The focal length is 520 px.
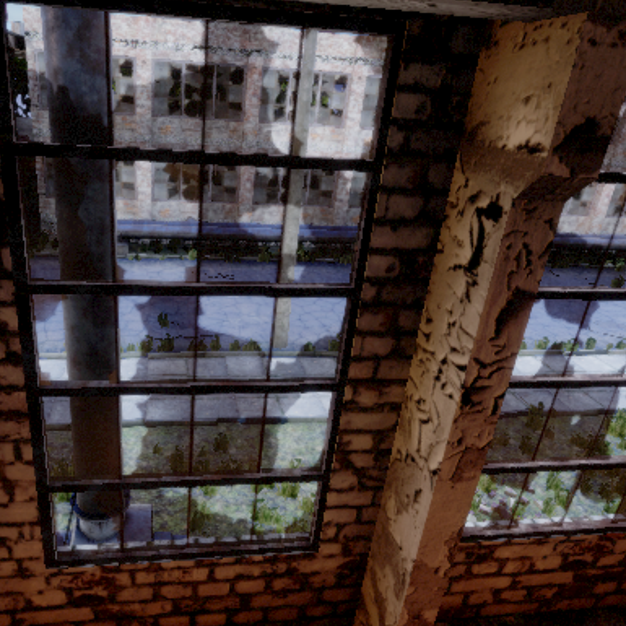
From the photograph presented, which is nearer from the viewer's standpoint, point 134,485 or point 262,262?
point 134,485

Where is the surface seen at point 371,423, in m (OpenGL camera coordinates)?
(0.54, -1.09, -5.28)

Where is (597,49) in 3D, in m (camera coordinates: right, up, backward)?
(1.60, 1.52, -3.33)

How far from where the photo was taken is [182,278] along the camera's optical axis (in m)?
19.0

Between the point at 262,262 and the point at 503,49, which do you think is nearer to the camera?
the point at 503,49

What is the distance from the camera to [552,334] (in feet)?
59.5

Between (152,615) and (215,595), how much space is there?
739 millimetres

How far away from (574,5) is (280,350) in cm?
1181

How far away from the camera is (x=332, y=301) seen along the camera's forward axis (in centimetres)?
1859

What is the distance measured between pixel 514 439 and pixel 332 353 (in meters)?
4.83

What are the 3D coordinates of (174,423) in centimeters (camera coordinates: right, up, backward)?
(-290, -228, -1042)

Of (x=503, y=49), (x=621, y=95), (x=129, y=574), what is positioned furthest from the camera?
(x=129, y=574)

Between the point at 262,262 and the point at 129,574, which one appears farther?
the point at 262,262

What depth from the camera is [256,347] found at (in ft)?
46.1

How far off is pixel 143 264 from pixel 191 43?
29.7ft

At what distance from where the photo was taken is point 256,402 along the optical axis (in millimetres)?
11776

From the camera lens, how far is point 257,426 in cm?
1091

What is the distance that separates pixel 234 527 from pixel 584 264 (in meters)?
23.9

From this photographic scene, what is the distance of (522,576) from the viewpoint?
6824 millimetres

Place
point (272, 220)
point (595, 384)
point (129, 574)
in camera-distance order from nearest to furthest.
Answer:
point (129, 574) → point (595, 384) → point (272, 220)

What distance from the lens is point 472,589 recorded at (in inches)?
264

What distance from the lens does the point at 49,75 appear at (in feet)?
14.0

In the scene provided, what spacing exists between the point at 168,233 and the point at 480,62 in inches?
722
